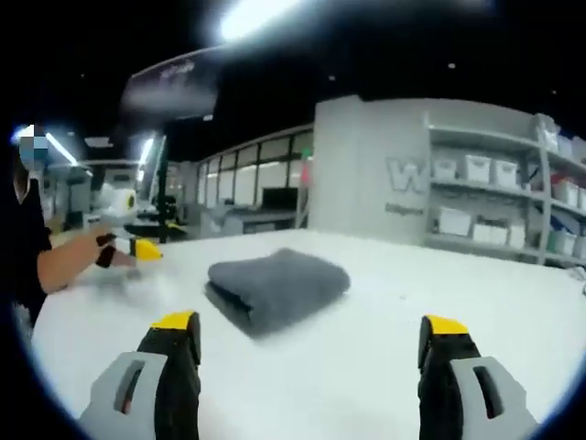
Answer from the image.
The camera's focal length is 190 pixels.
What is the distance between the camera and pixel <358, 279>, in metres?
approximately 0.42 meters
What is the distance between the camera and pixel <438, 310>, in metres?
approximately 0.26 meters
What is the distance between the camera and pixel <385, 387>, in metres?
approximately 0.13 meters
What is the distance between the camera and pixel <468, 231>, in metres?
approximately 1.55 meters
